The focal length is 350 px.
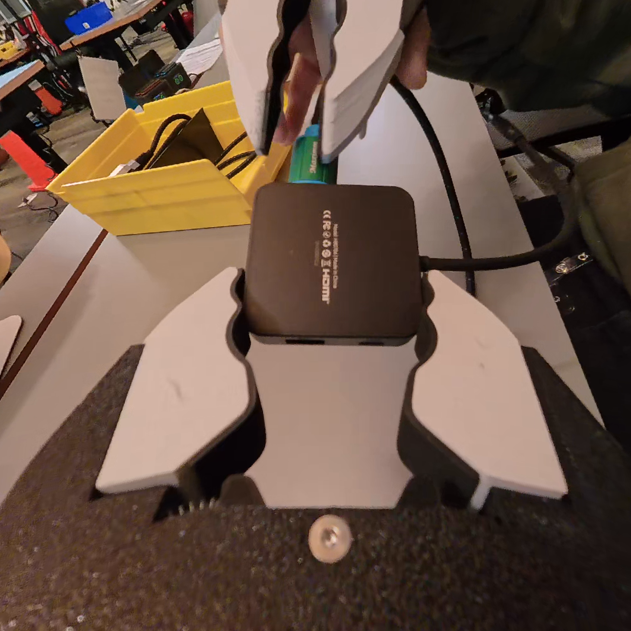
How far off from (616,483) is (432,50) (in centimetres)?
27.3

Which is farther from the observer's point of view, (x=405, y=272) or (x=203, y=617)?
(x=405, y=272)

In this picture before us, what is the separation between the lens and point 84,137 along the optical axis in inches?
139.35

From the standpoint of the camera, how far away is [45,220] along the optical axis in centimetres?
260.4

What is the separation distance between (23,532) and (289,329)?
0.072 meters

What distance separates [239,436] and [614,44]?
1.176 ft

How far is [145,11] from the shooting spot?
2.542 meters

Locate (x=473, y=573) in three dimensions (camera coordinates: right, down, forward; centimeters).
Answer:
(2.1, 3.4, 4.6)

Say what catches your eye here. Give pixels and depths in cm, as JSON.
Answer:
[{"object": "bench", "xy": [169, 267], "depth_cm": 46.5}, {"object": "switch", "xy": [331, 260], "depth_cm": 12.0}]

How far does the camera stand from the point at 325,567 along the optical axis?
0.048m

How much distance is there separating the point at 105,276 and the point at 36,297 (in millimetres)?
125

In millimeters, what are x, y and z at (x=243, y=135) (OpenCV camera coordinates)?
(-111, -285, 542)

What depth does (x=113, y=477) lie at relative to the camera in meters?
0.063

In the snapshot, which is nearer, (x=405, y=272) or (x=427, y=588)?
(x=427, y=588)

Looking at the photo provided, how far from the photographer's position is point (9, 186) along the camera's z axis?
11.090 feet

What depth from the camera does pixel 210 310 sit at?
0.102 m

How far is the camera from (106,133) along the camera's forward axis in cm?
55.0
